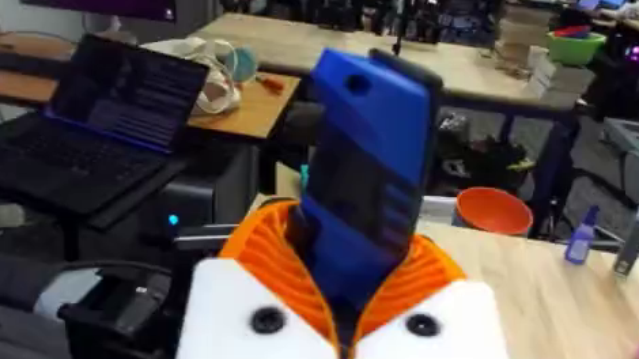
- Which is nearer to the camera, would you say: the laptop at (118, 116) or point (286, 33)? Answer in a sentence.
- In this photo, of the laptop at (118, 116) and point (286, 33), the one closer to the camera is the laptop at (118, 116).
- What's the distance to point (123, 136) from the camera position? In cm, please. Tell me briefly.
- The camera is separated from point (123, 136) by 99 cm.
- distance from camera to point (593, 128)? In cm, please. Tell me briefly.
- The distance between the lens and point (593, 128) is 411 cm.
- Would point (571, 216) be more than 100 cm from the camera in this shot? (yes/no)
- yes
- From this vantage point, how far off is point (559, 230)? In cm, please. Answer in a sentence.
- From the viewpoint of this photo, point (559, 230) is 249 cm away.
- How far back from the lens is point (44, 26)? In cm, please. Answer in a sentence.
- Seen from the camera, point (44, 26) lies at a depth of 237 cm.
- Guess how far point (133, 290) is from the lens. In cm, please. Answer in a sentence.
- Seen from the camera, point (133, 290) lies at a depth of 39 cm.
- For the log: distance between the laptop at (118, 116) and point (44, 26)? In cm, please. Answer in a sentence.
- As the crow flies, the laptop at (118, 116) to point (44, 26) is 174 cm.
